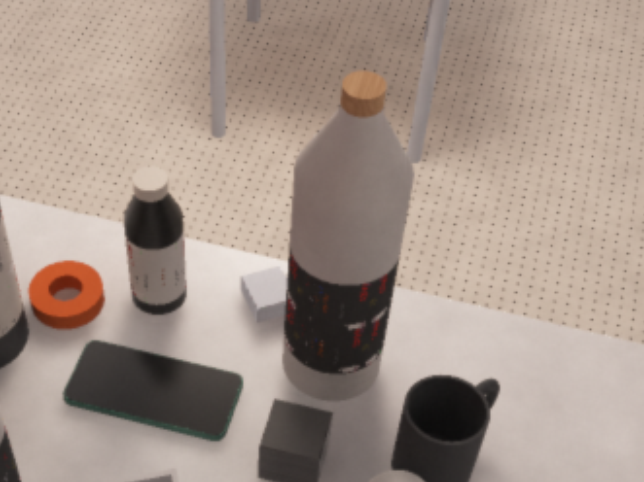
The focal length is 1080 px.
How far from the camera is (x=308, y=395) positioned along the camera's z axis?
3.121ft

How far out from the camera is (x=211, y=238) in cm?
194.3

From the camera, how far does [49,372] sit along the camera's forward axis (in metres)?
0.949

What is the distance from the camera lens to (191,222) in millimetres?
1966

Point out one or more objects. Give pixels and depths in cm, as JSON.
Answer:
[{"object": "mug", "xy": [444, 420], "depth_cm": 91.2}, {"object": "block", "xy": [265, 292], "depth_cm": 100.4}]

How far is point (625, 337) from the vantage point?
184.5 cm

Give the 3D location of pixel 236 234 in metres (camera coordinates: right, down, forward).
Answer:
(-0.156, -0.011, 1.953)

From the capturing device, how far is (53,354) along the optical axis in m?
0.963

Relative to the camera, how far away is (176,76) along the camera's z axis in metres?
2.251

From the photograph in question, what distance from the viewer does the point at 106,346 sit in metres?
0.963

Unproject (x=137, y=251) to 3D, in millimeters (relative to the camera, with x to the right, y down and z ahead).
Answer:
(-163, 9, 946)
